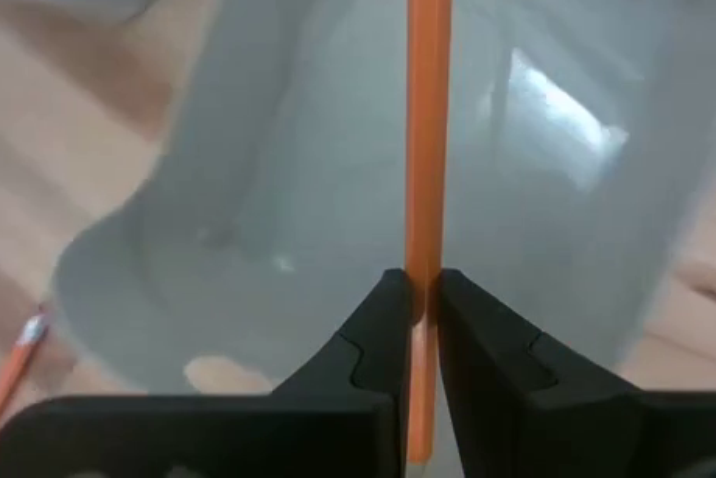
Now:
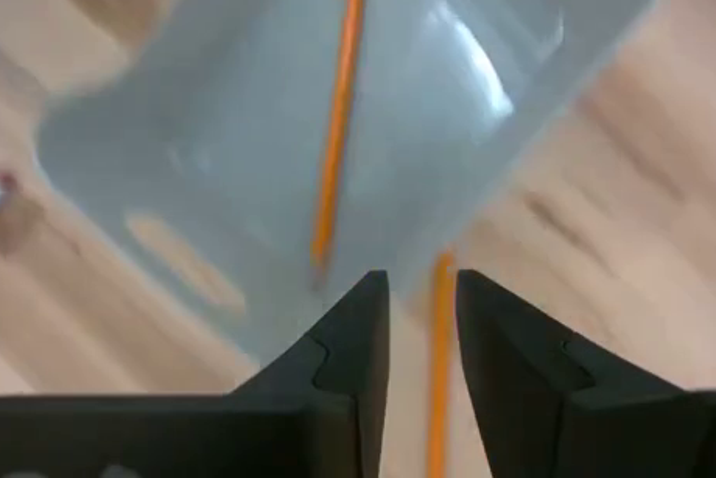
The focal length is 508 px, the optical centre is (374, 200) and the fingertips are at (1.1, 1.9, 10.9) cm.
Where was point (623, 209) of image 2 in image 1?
out of view
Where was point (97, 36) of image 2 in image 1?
[125, 137]
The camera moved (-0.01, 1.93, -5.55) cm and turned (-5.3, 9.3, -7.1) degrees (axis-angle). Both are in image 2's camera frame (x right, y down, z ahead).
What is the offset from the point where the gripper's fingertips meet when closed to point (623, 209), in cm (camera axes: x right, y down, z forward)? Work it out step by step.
Match in image 1: out of view, so can't triangulate
Depth by eye ≈ 23.7 cm
Right of the camera = (x − centre x) × depth ÷ focal length = (623 − 374) × 23.7 ÷ 508 = 11.6 cm
Down from the camera = (y − centre y) × depth ÷ focal length = (209 − 200) × 23.7 ÷ 508 = 0.4 cm
Offset = (right, down, depth) − fingertips = (11.6, 0.4, 23.7) − (1.1, 1.9, 10.9) = (10.5, -1.5, 12.8) cm
Between the fingers? no
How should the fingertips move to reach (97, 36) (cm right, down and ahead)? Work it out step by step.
Match in image 1: (125, 137)
Lens distortion: small
Corrected for the turn = (125, 137) rotated by (5.3, -9.3, 7.1) degrees = (21, 40)
Shift in x = 21 − 97 = -76 px
Pixels from centre = 21 − 374 = -353 px
Depth = (focal length × move right − pixels from centre × move ahead) ÷ shift = (508 × (-0.01) − (-353) × (-5.55)) ÷ (-76) = (-5.08 − 1959.15) ÷ (-76) = -1964.23 ÷ (-76) = 25.8 cm
Right of the camera ≈ -14.2 cm
Down from the camera ≈ -8.4 cm
Offset = (right, down, depth) − fingertips = (-14.2, -8.4, 25.8) − (1.1, 1.9, 10.9) = (-15.3, -10.3, 14.9) cm
Between the fingers? no
